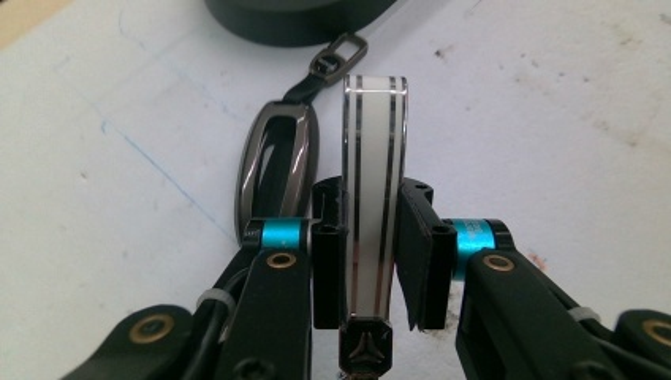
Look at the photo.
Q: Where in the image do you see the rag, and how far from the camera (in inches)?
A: rag not visible
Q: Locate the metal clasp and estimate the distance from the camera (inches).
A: x=344, y=54, 8.8 inches
